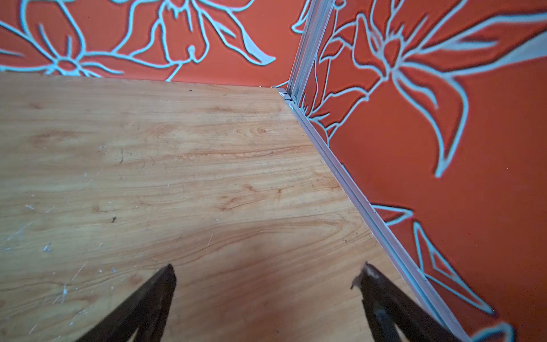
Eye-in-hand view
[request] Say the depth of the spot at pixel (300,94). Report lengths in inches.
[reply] 20.1
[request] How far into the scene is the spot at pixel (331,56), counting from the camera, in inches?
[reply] 15.9
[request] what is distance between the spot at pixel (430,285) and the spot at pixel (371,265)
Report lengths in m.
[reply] 0.279
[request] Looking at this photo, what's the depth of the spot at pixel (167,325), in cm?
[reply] 14.7
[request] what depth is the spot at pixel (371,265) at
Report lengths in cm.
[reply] 8.9
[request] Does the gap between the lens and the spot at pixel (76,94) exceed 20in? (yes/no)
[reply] no
